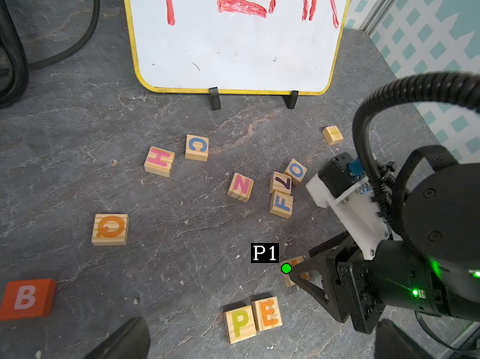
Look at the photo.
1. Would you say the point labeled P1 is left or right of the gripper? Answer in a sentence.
Relative to the end effector, the point labeled P1 falls on the right.
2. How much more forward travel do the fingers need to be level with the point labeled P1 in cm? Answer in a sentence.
To be level with the point labeled P1, the gripper must still advance 17.6 cm.
